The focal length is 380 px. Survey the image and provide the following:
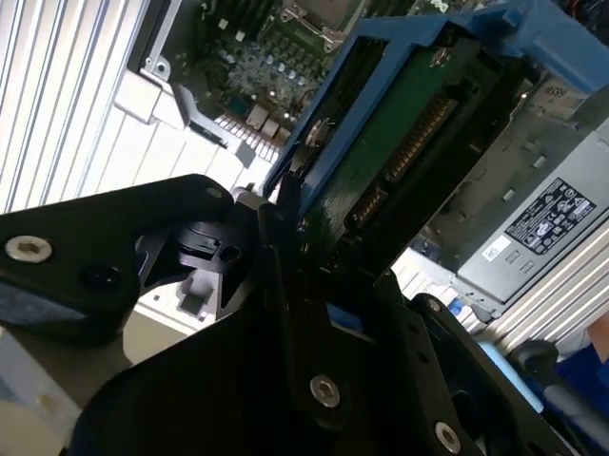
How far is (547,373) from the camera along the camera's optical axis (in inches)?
23.38

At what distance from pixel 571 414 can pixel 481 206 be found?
0.41 m

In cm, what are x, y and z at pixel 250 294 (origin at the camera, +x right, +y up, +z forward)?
(-1.4, -1.8, 10.1)

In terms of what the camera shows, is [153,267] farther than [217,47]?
No

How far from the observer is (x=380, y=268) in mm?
114

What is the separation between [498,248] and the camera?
35.4cm

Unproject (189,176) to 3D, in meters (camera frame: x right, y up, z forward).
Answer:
(-0.034, 0.015, 0.112)

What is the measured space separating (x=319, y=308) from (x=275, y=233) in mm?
31

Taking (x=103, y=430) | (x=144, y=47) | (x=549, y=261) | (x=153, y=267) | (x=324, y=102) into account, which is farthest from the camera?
(x=549, y=261)

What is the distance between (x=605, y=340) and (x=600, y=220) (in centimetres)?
54.4

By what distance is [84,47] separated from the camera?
1.483ft

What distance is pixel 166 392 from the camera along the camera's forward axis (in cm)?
6.1

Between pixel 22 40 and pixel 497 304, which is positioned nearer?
pixel 497 304

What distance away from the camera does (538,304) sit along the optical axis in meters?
0.57

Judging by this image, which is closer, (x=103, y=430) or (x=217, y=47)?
(x=103, y=430)

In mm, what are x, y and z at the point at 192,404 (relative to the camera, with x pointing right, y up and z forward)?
(-18, -29, 61)

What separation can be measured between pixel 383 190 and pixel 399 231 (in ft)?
0.04

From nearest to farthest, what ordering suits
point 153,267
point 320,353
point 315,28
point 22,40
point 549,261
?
1. point 320,353
2. point 153,267
3. point 549,261
4. point 315,28
5. point 22,40

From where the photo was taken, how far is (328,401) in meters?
0.07

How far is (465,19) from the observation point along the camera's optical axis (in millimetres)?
95

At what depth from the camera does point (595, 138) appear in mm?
307

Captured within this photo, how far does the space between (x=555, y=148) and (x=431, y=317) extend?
0.990 ft

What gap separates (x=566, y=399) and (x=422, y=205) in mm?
647
